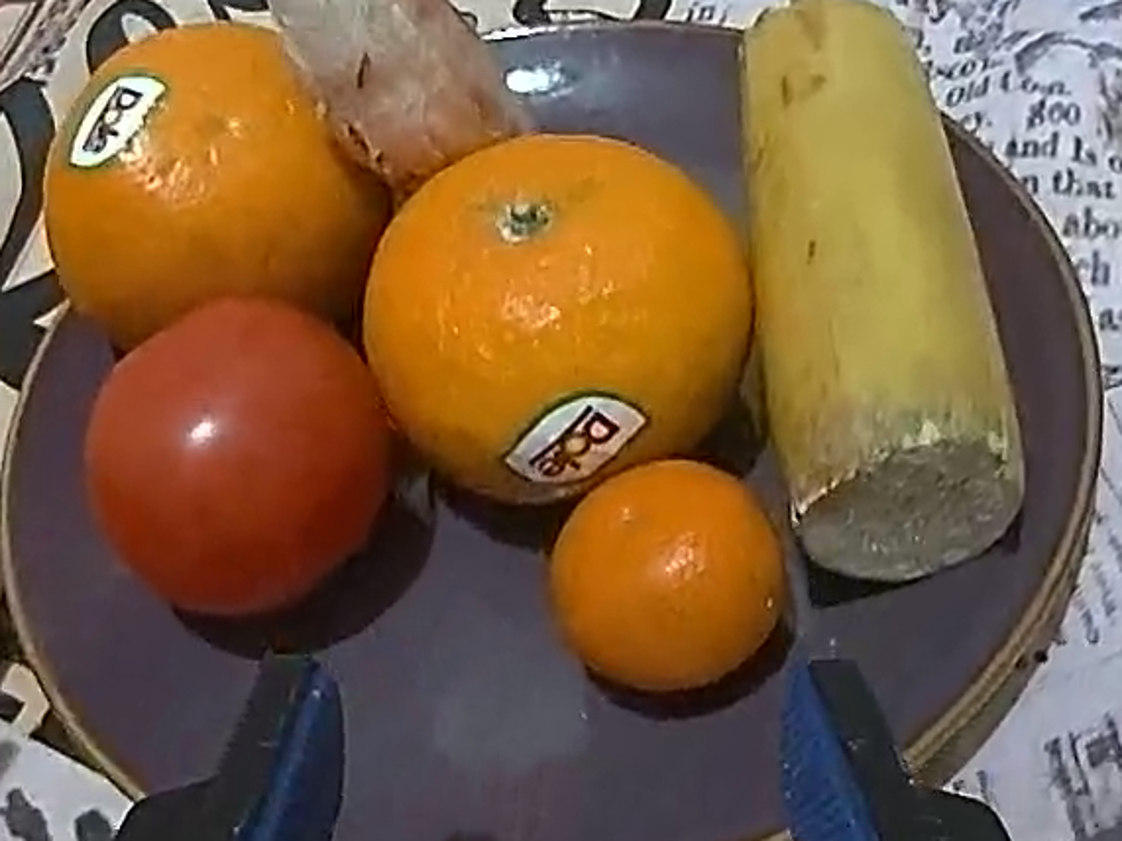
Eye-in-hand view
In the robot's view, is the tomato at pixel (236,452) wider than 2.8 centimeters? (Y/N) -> Y
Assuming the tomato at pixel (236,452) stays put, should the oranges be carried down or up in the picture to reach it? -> Down
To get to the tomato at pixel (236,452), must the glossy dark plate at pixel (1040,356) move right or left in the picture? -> Left
